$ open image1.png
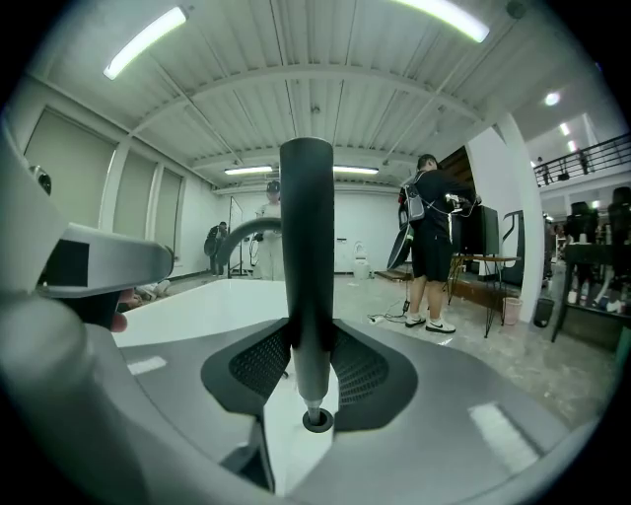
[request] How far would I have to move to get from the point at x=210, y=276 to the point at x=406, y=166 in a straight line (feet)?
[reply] Approximately 19.2 feet.
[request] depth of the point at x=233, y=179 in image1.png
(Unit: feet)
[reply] Somewhere near 13.0 feet.
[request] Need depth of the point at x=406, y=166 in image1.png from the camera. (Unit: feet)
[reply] About 10.0 feet.
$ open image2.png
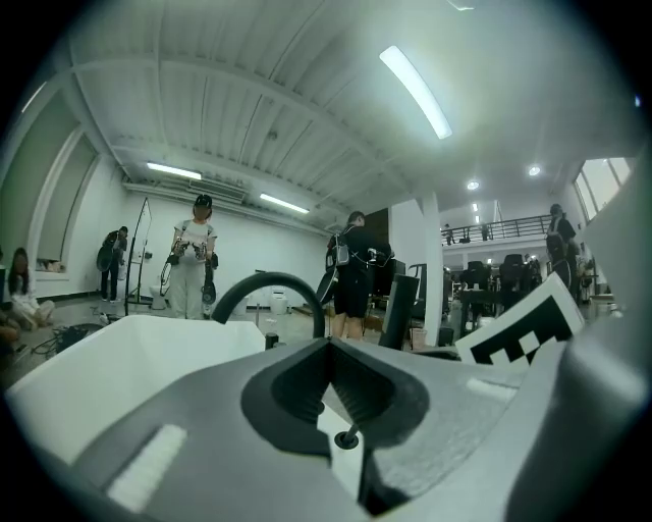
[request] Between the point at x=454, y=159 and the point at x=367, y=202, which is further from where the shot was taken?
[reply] The point at x=367, y=202 is more distant.
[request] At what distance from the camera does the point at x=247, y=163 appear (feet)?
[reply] Estimated at 8.0 feet.
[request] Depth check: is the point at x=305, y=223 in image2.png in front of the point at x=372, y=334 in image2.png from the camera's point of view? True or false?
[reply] false
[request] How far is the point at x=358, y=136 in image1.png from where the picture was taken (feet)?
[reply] Estimated at 7.8 feet.
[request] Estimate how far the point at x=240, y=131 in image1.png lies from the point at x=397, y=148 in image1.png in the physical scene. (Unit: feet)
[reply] About 10.5 feet.
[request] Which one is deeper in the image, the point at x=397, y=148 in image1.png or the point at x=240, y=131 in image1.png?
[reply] The point at x=397, y=148 in image1.png is further away.
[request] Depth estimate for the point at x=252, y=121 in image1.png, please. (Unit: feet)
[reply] It's roughly 6.5 feet from the lens.
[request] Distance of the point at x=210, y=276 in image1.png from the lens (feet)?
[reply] That's 11.7 feet.
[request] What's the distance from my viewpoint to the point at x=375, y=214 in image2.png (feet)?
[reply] The point at x=375, y=214 in image2.png sits about 13.0 feet away.
